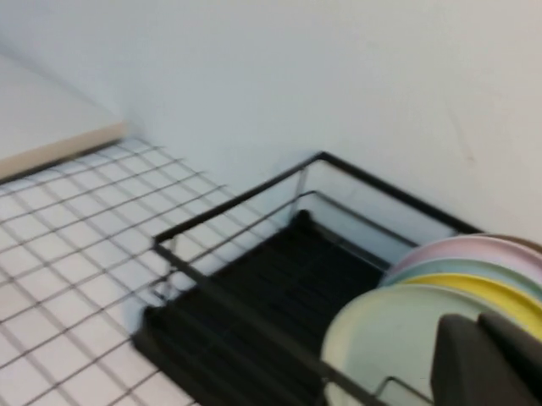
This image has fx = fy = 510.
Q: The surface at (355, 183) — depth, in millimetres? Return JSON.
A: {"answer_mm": 683}
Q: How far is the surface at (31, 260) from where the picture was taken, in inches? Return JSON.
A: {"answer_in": 24.1}
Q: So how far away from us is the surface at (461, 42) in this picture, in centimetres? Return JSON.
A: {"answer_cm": 52.4}
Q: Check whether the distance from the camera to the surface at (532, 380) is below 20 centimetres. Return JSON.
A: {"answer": true}
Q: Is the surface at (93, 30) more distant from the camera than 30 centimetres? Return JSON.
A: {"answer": true}
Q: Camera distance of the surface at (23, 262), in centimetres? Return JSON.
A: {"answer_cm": 60.7}
